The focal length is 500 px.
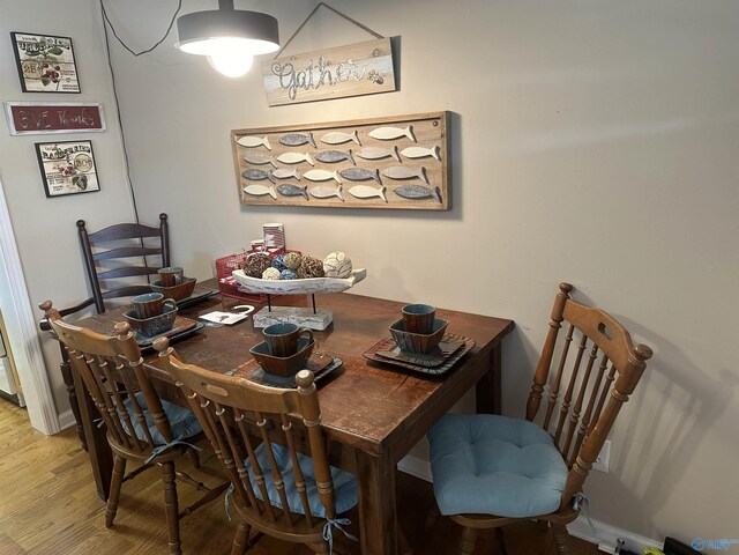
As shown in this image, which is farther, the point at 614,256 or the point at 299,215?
the point at 299,215

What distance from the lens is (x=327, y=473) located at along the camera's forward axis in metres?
1.20

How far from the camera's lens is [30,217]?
241cm

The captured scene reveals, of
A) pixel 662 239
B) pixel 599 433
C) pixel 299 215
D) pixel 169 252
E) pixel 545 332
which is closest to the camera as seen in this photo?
pixel 599 433

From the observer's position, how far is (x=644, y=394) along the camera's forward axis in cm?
156

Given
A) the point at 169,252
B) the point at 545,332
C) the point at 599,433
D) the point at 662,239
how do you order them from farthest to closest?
1. the point at 169,252
2. the point at 545,332
3. the point at 662,239
4. the point at 599,433

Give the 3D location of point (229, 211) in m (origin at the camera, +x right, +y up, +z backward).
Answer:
(-0.67, 0.32, -2.40)

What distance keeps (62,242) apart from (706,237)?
273cm

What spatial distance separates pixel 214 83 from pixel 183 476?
1.65 m

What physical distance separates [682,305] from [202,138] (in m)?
2.07

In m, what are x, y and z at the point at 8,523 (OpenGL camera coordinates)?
(-1.43, -0.97, -2.00)

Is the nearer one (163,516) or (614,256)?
(614,256)

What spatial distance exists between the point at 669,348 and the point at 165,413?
1645 mm

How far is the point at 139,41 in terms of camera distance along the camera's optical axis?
97.0 inches

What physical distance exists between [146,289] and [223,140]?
884mm

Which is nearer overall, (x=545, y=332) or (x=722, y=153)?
(x=722, y=153)

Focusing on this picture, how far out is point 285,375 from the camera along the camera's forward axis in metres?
1.33

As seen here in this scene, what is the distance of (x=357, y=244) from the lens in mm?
2033

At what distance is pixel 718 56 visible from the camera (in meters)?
1.26

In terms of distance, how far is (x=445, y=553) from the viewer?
1.76 meters

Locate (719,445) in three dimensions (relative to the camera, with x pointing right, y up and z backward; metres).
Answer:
(1.03, -0.49, -1.48)

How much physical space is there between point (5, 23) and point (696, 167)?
9.16ft

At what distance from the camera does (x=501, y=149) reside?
5.32 ft
